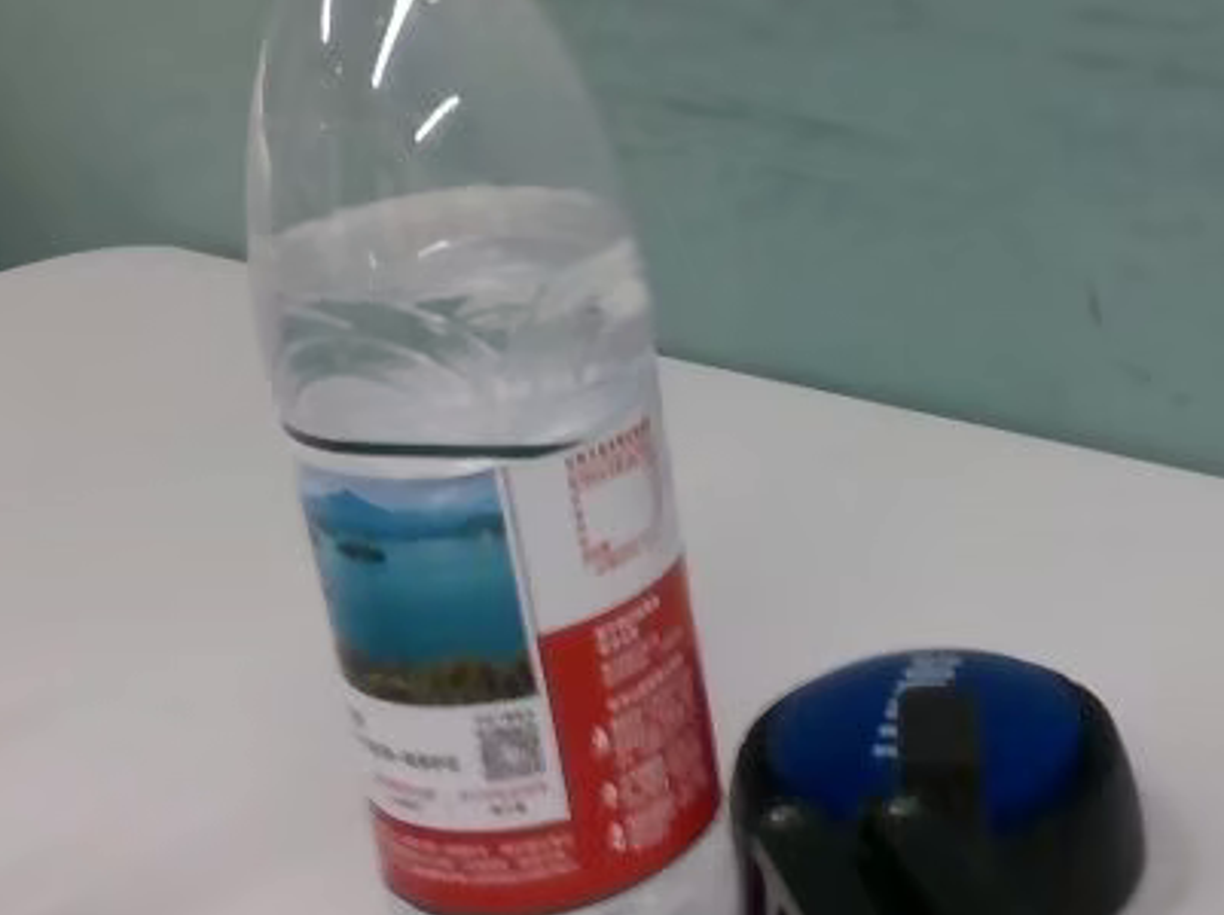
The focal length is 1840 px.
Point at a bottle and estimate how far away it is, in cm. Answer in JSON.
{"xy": [441, 239], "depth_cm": 28.5}
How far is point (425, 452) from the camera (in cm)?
28.8
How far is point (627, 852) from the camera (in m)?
0.322
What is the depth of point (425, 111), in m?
0.285
